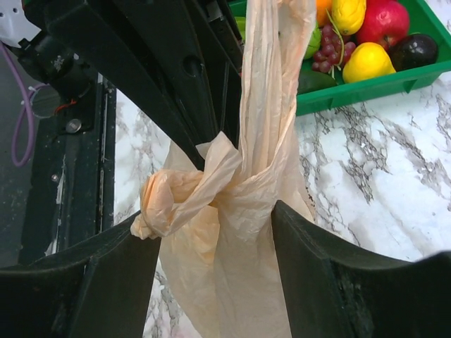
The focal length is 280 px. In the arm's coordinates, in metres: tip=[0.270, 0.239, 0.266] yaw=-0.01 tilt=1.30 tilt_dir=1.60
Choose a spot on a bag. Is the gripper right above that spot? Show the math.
Bag: at (182, 216)
Spot straight below the gripper: (216, 207)
Offset right in the picture ≈ -0.007 m
Offset up in the picture ≈ -0.016 m
Picture right, in the arm's axes = (cos(yaw), sin(yaw)) = (cos(-0.01), sin(-0.01)) = (1.000, -0.010)
Picture up, in the arm's axes = (-sin(yaw), cos(yaw)) = (0.010, 1.000)
Move = offset right × picture right + offset up × picture up = -0.007 × (1.000, -0.010) + (-0.016) × (0.010, 1.000) = (-0.007, -0.016) m
Target = tip + move = (0.270, 0.239) + (-0.007, -0.016) = (0.263, 0.223) m
Distance to move = √((-0.007)² + (-0.016)²) = 0.017 m
Lined up (within 0.02 m)? 0.017 < 0.02, so yes
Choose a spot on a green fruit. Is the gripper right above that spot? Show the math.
Green fruit: at (312, 81)
Spot straight below the gripper: (216, 207)
Offset right in the picture ≈ 0.113 m
Offset up in the picture ≈ 0.245 m
Picture right, in the arm's axes = (cos(yaw), sin(yaw)) = (cos(-0.01), sin(-0.01)) = (1.000, -0.010)
Picture up, in the arm's axes = (-sin(yaw), cos(yaw)) = (0.010, 1.000)
Move = offset right × picture right + offset up × picture up = 0.113 × (1.000, -0.010) + 0.245 × (0.010, 1.000) = (0.115, 0.244) m
Target = tip + move = (0.270, 0.239) + (0.115, 0.244) = (0.385, 0.483) m
Distance to move = √(0.115² + 0.244²) = 0.270 m
Lined up (within 0.02 m)? 0.270 ≥ 0.02, so no
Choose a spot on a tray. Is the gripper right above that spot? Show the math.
Tray: at (404, 81)
Spot straight below the gripper: (216, 207)
Offset right in the picture ≈ 0.252 m
Offset up in the picture ≈ 0.247 m
Picture right, in the arm's axes = (cos(yaw), sin(yaw)) = (cos(-0.01), sin(-0.01)) = (1.000, -0.010)
Picture up, in the arm's axes = (-sin(yaw), cos(yaw)) = (0.010, 1.000)
Move = offset right × picture right + offset up × picture up = 0.252 × (1.000, -0.010) + 0.247 × (0.010, 1.000) = (0.254, 0.244) m
Target = tip + move = (0.270, 0.239) + (0.254, 0.244) = (0.524, 0.483) m
Distance to move = √(0.254² + 0.244²) = 0.352 m
Lined up (within 0.02 m)? 0.352 ≥ 0.02, so no
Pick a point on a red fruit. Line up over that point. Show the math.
Red fruit: at (385, 24)
Spot straight below the gripper: (216, 207)
Offset right in the picture ≈ 0.232 m
Offset up in the picture ≈ 0.331 m
Picture right, in the arm's axes = (cos(yaw), sin(yaw)) = (cos(-0.01), sin(-0.01)) = (1.000, -0.010)
Picture up, in the arm's axes = (-sin(yaw), cos(yaw)) = (0.010, 1.000)
Move = offset right × picture right + offset up × picture up = 0.232 × (1.000, -0.010) + 0.331 × (0.010, 1.000) = (0.235, 0.329) m
Target = tip + move = (0.270, 0.239) + (0.235, 0.329) = (0.505, 0.568) m
Distance to move = √(0.235² + 0.329²) = 0.404 m
Lined up before the move (within 0.02 m)? 0.404 ≥ 0.02, so no
